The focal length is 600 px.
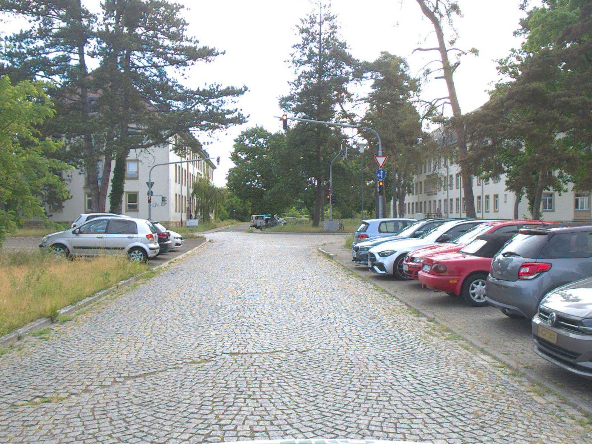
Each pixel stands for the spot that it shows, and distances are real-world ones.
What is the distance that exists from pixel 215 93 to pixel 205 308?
3254 centimetres

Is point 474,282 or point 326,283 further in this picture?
point 326,283

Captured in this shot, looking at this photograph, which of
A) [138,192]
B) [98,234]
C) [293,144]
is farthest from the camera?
[138,192]

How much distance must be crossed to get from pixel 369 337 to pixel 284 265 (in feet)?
37.3

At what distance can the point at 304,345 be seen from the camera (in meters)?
7.28

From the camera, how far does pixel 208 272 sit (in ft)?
54.7

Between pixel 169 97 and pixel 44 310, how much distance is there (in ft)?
96.6

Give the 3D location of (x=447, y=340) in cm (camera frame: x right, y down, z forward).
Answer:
(201, 150, 791)

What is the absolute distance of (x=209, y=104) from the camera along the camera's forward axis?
39872 mm

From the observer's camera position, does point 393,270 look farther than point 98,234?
No

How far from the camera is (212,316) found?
29.9ft

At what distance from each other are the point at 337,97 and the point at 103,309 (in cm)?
5058

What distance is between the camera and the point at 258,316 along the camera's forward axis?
9233 millimetres

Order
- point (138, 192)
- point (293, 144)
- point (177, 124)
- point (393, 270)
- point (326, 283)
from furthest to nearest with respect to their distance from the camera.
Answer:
point (138, 192)
point (293, 144)
point (177, 124)
point (393, 270)
point (326, 283)

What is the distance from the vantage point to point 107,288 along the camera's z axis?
42.3 feet

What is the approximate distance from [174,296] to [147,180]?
2298 inches

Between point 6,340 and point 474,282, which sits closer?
point 6,340

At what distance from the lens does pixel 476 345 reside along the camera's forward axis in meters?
7.71

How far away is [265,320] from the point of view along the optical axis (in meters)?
8.87

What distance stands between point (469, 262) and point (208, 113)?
96.9ft

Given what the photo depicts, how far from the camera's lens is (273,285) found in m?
13.3

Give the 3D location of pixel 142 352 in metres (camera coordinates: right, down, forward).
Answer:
(-1.75, 1.42, 6.82)

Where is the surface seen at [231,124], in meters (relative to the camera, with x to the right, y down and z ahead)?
(-4.36, -6.29, 40.59)
